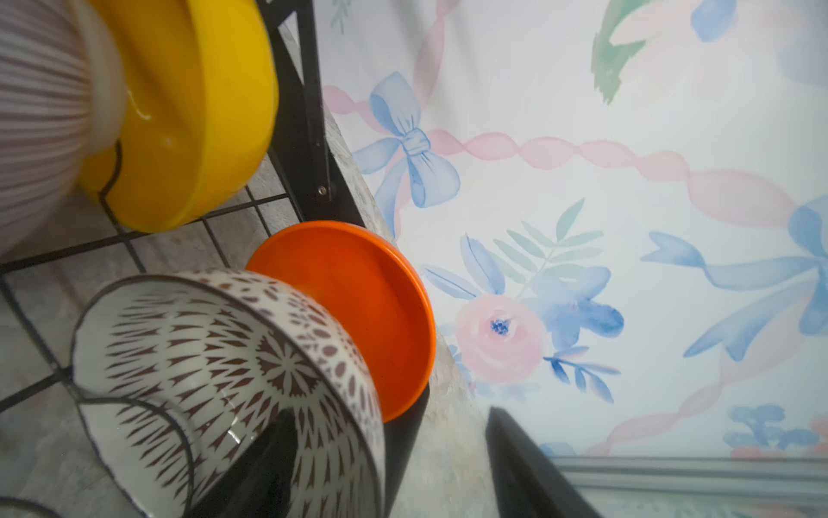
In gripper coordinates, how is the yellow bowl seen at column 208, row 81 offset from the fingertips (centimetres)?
5.2 to the left, 9.3 up, 3.6 forward
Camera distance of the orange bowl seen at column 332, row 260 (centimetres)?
15.3
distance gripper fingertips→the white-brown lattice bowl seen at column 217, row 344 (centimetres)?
8.8
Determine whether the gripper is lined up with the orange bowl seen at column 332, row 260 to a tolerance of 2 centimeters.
nope
